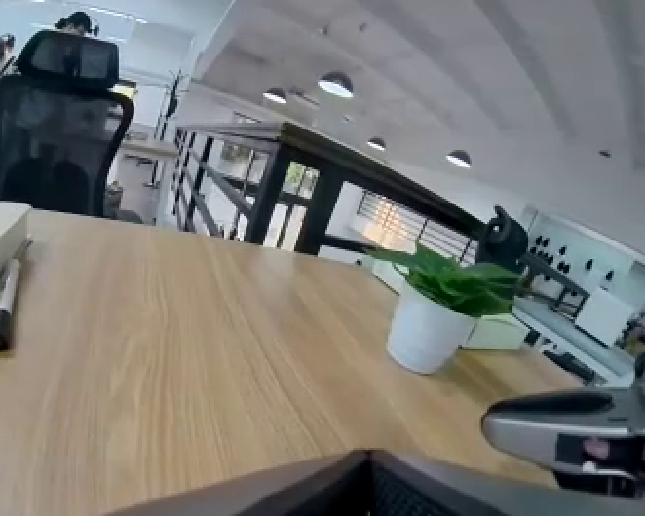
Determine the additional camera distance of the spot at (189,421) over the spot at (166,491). 5.2 centimeters.
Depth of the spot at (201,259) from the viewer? 44.3 centimeters.
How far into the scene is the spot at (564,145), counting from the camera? 410.1 centimeters.
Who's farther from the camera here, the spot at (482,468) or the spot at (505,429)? The spot at (482,468).
